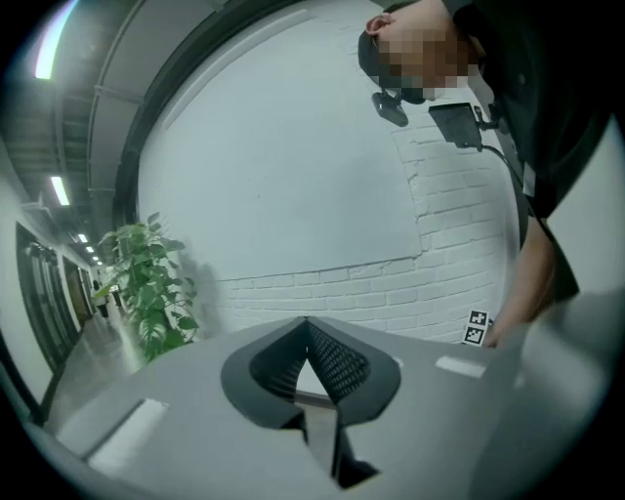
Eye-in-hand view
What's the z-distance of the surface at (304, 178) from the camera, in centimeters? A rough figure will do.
53 centimeters
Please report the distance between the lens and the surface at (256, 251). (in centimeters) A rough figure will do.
67 centimeters
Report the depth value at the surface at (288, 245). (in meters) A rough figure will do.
0.61 meters
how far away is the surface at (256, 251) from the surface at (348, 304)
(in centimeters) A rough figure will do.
47 centimeters
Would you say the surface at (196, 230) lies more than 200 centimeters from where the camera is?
Nope
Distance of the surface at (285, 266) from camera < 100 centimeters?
Yep
